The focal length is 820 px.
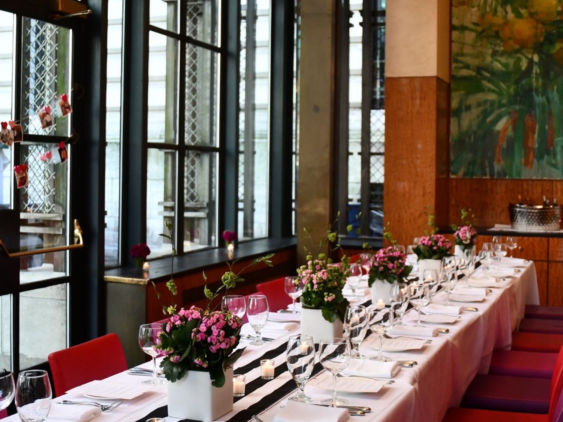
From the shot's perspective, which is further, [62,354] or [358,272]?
[358,272]

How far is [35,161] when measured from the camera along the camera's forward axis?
530 centimetres

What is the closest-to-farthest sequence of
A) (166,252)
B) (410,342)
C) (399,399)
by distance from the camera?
(399,399), (410,342), (166,252)

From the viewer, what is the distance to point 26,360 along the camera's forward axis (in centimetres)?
531

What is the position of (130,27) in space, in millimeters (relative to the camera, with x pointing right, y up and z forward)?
(-1122, 1368, 6098)

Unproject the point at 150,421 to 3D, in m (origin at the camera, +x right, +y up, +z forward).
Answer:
(-0.39, -0.62, 2.47)

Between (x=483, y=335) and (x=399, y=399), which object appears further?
(x=483, y=335)

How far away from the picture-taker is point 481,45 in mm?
8707

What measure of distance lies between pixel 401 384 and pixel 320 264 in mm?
779

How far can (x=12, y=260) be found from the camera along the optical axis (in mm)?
5089

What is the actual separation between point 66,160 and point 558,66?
17.6ft

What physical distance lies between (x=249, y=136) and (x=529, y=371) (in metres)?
4.34

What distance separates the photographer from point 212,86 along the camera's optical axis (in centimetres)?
760

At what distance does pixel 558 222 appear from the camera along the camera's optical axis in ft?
27.8

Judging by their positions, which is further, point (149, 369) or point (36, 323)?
point (36, 323)

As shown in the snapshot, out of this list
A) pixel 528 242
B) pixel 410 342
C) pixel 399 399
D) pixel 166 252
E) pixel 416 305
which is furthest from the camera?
pixel 528 242

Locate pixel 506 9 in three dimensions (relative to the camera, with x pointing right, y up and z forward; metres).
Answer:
(2.40, 2.15, 8.60)

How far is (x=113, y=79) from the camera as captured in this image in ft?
20.0

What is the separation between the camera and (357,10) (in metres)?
8.79

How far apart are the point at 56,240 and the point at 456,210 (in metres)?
4.94

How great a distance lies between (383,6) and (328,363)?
6596 millimetres

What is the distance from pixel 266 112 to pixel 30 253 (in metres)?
3.95

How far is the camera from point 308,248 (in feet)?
26.1
